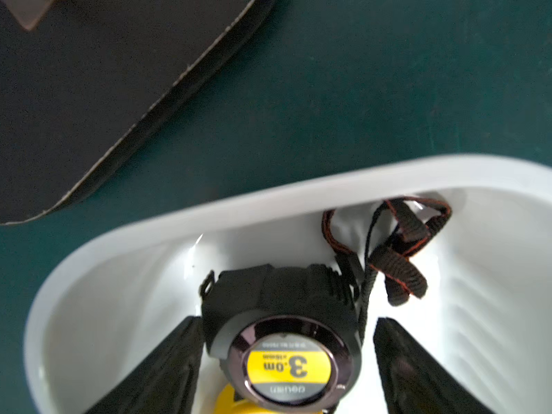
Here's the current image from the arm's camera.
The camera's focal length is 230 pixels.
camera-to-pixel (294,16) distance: 9.2 centimetres
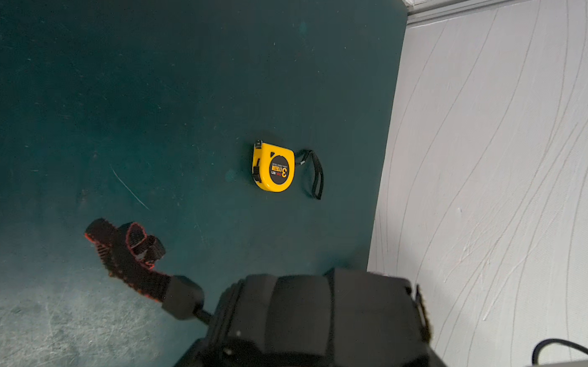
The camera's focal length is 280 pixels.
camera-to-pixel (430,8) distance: 55.0 centimetres
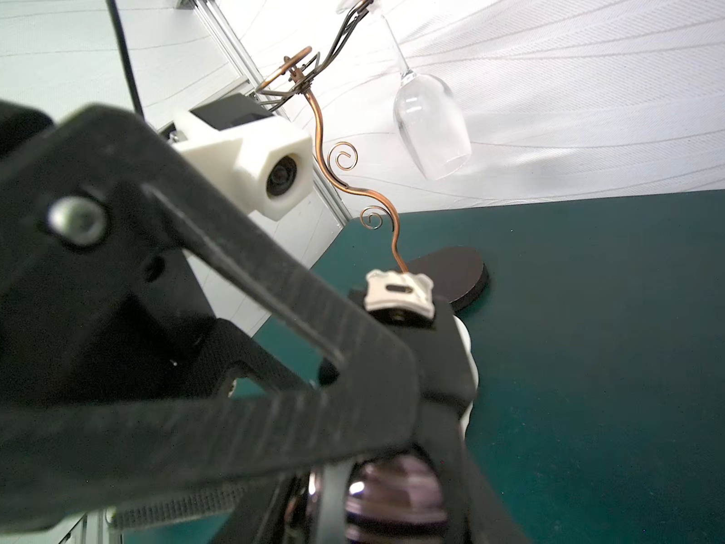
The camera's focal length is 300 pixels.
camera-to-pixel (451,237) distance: 57.0 centimetres
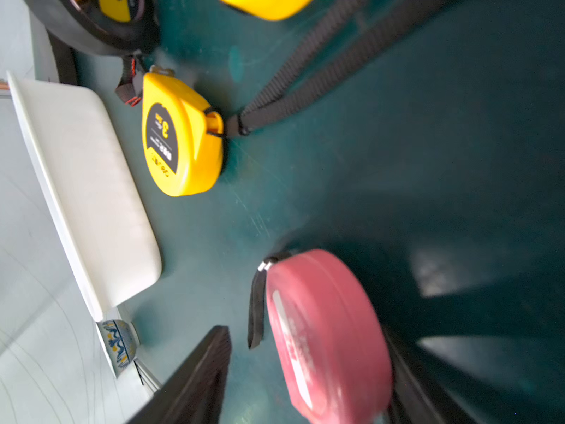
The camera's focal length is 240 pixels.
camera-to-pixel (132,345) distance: 53.9 centimetres
